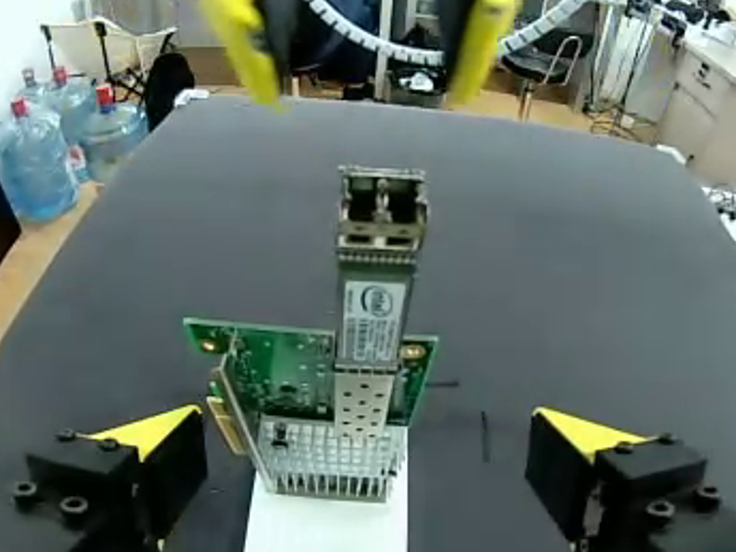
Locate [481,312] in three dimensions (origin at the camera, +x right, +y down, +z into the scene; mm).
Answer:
(80, 26, 312)

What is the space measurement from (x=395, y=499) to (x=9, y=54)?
230.3cm

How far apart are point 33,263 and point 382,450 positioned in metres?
1.650

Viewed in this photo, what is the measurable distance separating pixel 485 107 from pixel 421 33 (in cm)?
54.2

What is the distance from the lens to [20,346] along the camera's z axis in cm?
25.5

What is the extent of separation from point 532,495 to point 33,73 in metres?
2.242

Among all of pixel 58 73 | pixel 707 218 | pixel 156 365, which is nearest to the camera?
pixel 156 365

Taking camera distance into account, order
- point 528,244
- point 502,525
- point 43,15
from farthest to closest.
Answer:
point 43,15 → point 528,244 → point 502,525

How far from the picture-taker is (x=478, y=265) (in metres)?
0.346

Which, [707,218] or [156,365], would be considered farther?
[707,218]

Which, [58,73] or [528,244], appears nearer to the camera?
[528,244]

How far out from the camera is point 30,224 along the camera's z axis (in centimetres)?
140.5

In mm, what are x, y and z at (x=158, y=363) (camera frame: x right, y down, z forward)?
(-135, 58, 265)

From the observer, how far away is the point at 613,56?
196.7 cm

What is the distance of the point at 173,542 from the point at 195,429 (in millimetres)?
148

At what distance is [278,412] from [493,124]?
46.9 centimetres

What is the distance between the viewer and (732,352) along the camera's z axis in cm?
29.0

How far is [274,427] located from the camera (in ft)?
0.475

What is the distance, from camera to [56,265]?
31.3 cm

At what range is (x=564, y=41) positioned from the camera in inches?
59.18

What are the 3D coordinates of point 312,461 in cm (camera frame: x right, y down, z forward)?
(-2.1, 7.2, 16.2)

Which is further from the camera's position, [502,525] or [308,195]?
[308,195]

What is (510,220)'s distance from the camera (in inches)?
15.19
